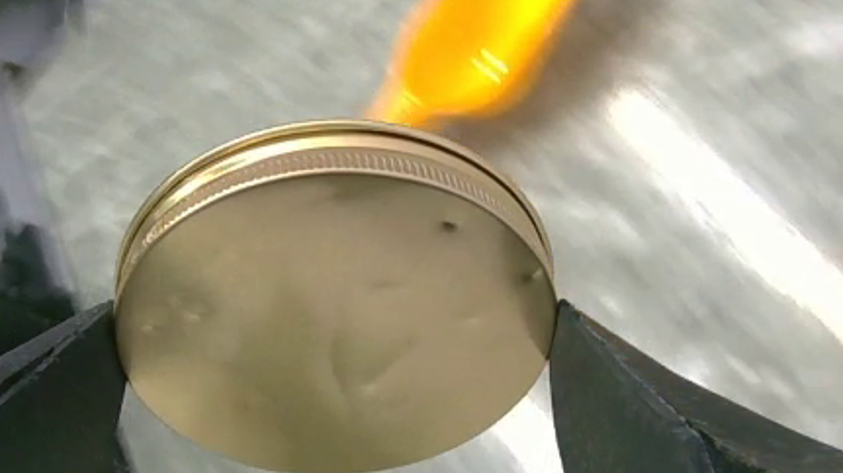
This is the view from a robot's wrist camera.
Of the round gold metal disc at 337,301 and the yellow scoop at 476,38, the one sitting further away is the yellow scoop.
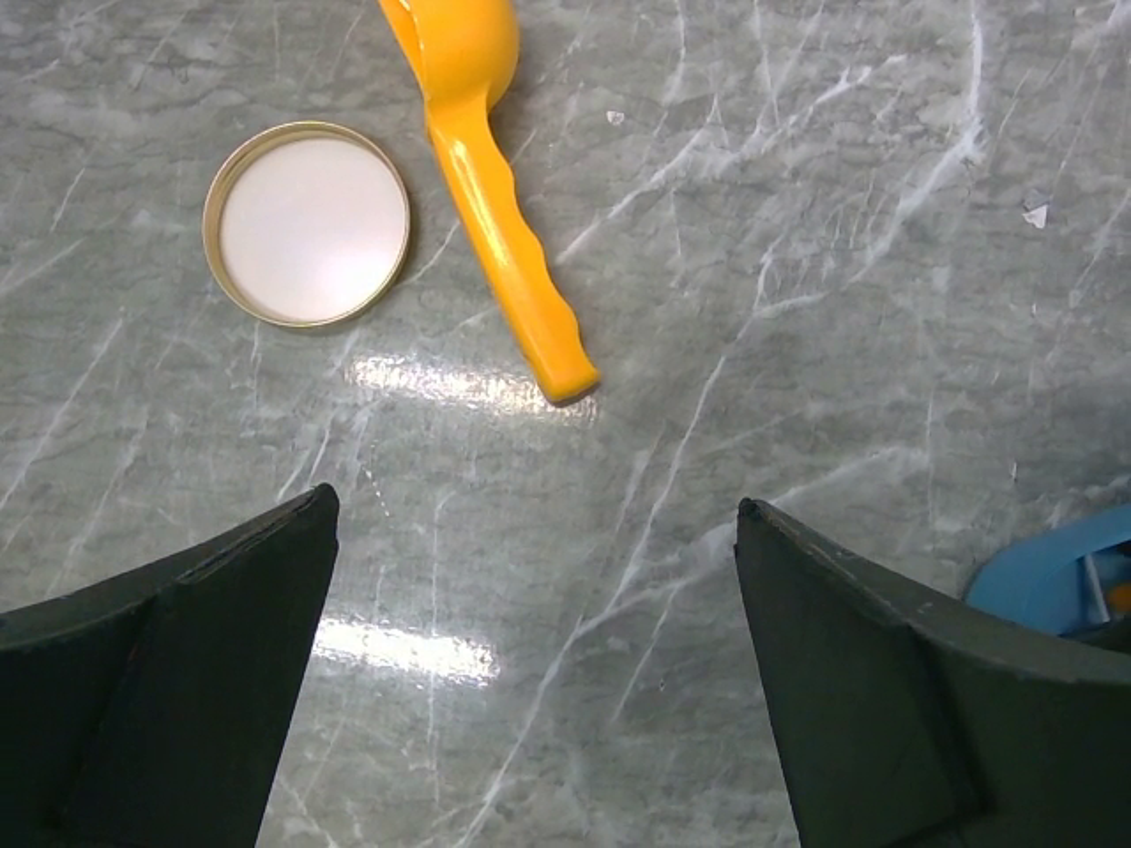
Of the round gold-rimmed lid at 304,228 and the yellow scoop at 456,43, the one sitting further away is the round gold-rimmed lid.
